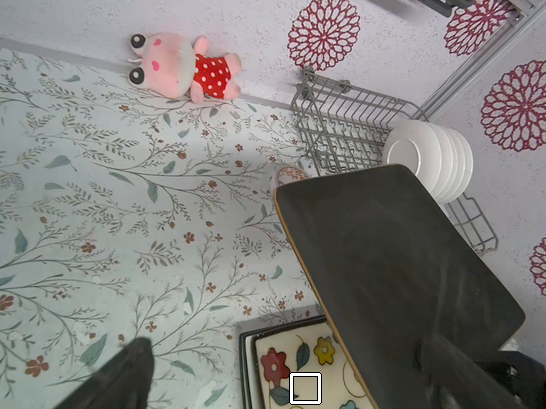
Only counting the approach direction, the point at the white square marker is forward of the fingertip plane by 16.4 centimetres.
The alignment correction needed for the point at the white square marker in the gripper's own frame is 2.1 centimetres to the right and 29.7 centimetres down.
